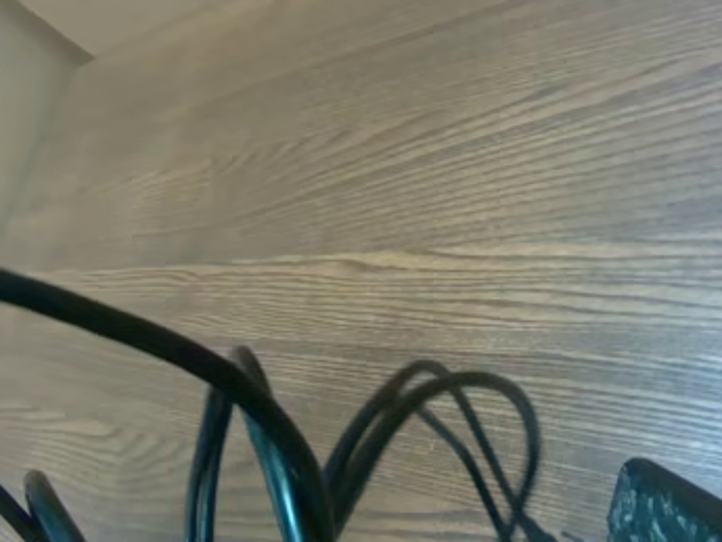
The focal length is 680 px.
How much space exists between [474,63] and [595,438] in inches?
11.67

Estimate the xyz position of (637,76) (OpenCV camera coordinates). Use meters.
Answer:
(0.172, -0.123, 0.440)

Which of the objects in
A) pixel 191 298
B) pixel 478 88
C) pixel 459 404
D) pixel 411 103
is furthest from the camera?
pixel 191 298

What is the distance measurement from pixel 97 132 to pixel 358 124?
48.7 cm

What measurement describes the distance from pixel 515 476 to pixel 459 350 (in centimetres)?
8.3

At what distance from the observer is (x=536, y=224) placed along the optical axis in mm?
438

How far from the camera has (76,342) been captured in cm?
71.1

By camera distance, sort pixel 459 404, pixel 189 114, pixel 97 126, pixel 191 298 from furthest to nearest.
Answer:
1. pixel 97 126
2. pixel 189 114
3. pixel 191 298
4. pixel 459 404

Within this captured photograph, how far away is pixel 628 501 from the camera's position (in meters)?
0.10

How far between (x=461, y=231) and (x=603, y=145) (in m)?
0.10

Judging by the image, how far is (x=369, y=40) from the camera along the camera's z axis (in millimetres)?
619

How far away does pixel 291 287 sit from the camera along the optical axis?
547 mm

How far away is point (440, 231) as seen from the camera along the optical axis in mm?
482

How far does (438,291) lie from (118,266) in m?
0.41

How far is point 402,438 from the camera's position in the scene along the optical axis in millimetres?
434

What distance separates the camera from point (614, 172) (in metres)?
0.42

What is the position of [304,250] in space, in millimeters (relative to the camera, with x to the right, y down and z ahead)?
(-47, -17, 556)

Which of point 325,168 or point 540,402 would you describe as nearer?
point 540,402

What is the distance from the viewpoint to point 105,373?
654mm

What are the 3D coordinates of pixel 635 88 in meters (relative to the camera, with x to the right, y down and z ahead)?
(0.170, -0.114, 0.437)

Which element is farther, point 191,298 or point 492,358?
point 191,298

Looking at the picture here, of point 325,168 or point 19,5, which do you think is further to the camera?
point 19,5

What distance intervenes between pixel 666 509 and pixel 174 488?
0.51 meters
